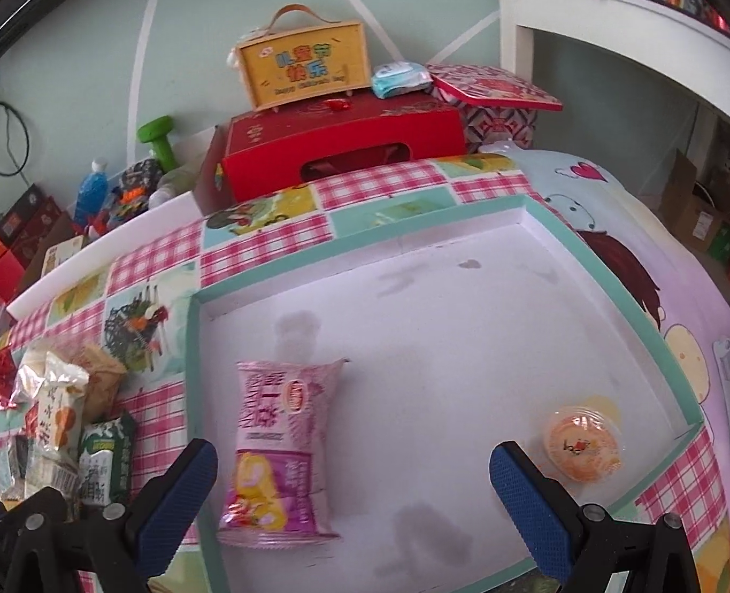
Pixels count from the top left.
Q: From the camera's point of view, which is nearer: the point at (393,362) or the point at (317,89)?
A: The point at (393,362).
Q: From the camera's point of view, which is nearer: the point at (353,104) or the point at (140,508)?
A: The point at (140,508).
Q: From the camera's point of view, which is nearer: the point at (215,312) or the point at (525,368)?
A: The point at (525,368).
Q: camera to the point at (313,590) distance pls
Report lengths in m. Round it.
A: ~0.12 metres.
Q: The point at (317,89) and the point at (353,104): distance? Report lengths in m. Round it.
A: ~0.08 metres.
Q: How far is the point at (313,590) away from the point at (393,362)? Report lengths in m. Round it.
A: ~0.15 metres.
